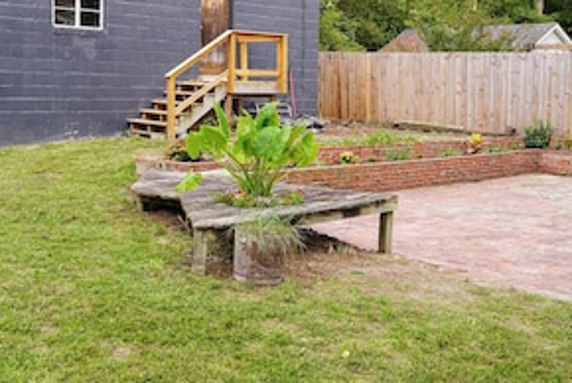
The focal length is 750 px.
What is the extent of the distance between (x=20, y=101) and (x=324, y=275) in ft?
25.0

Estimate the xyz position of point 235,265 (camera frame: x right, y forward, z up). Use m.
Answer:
(-0.32, 4.94, -0.47)

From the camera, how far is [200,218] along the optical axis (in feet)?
17.0

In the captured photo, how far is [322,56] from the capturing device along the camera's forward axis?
17462mm

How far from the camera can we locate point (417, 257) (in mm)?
6089

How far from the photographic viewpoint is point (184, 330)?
401 centimetres

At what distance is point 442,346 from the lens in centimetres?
389

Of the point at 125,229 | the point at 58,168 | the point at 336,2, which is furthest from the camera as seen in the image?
the point at 336,2

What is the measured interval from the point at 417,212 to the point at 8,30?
21.8 feet

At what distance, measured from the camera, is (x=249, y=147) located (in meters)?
5.53

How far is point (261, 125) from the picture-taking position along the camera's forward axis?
5.68 meters

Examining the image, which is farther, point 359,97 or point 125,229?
point 359,97

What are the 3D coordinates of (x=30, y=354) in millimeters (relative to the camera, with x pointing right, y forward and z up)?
(-1230, 3737, -779)

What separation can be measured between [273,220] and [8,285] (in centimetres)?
169

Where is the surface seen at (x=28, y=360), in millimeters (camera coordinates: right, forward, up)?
(-1215, 3667, -791)

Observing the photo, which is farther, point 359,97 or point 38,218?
point 359,97

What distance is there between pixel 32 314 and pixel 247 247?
133cm

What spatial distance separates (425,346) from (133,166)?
5206 millimetres

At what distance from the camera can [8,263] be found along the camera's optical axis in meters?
5.15

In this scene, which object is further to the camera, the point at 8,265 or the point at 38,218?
the point at 38,218

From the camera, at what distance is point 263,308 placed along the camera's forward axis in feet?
14.4

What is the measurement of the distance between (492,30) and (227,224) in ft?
72.1

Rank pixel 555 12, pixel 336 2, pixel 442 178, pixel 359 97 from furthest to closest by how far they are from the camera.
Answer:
pixel 555 12, pixel 336 2, pixel 359 97, pixel 442 178
